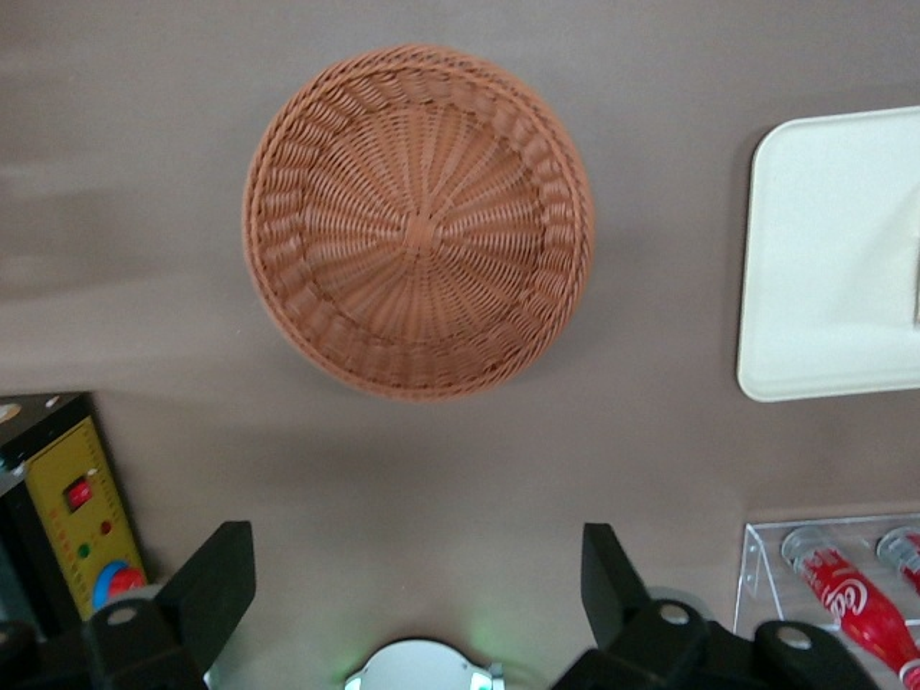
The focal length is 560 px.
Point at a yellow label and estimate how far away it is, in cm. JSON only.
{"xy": [91, 538], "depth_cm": 56.0}
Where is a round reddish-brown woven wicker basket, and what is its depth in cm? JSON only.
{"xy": [420, 212], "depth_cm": 49.7}
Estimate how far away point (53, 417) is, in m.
0.523
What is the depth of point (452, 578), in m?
0.660
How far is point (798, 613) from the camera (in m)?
0.664
